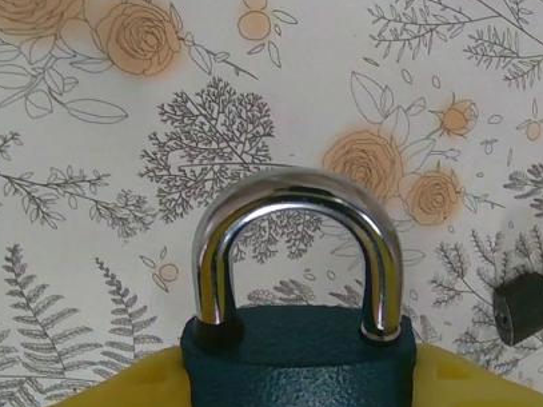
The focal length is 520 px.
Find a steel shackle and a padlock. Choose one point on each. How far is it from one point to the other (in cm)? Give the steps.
Steel shackle: at (287, 188), depth ≈ 7.3 cm
Padlock: at (302, 388), depth ≈ 7.5 cm
Gap across the image ≈ 2.9 cm
Depth gap = 7.5 − 7.3 = 0.2 cm
Total distance = √(gap across the image² + depth gap²) = √(2.9² + 0.2²) = 2.9 cm
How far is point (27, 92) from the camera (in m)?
0.176
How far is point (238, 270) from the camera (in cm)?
21.8
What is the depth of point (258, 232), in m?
0.218
